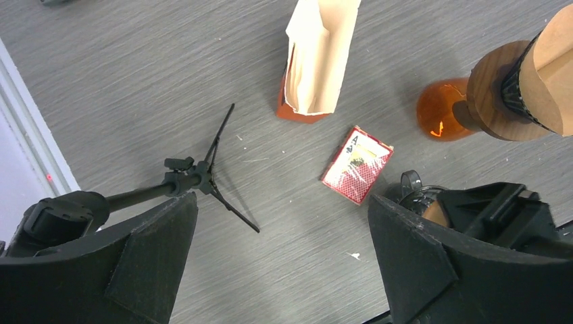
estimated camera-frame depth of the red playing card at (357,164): 411 mm.
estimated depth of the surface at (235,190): 430 mm.
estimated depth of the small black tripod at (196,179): 350 mm.
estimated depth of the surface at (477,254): 70 mm.
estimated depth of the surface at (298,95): 294 mm.
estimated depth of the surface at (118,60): 420 mm.
